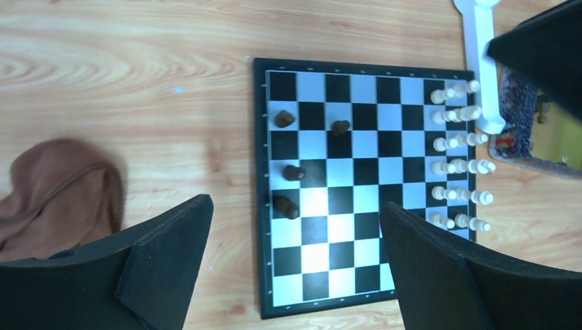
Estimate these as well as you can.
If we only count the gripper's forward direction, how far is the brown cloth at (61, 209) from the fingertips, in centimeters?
about 4.7 cm
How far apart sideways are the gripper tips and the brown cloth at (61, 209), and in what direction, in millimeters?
left by 199 mm
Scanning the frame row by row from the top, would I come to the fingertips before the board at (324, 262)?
yes
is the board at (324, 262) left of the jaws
no
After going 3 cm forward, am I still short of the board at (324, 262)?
yes
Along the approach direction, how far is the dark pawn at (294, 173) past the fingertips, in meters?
about 0.106 m
